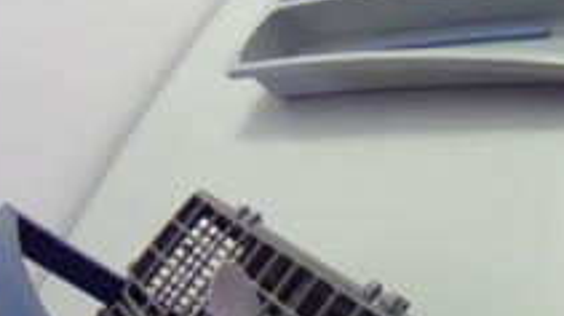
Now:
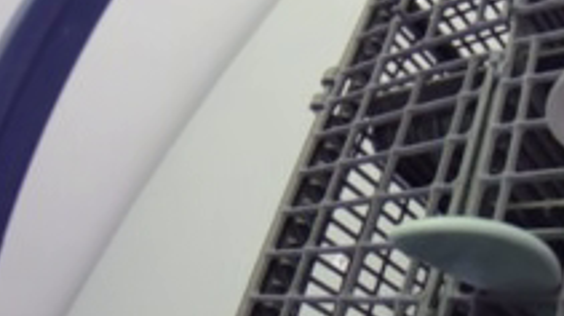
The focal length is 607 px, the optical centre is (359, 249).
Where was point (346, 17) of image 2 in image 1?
[143, 240]
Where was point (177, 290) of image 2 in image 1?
out of view
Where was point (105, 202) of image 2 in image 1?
out of view
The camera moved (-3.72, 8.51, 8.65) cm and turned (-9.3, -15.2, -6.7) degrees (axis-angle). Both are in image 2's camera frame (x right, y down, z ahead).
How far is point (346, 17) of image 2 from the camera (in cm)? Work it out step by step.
Match in image 1: (143, 240)
Lens distortion: too large to triangulate
Depth ≈ 51.1 cm
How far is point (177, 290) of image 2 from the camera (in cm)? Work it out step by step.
Match in image 1: out of view, so can't triangulate
Depth ≈ 47.0 cm
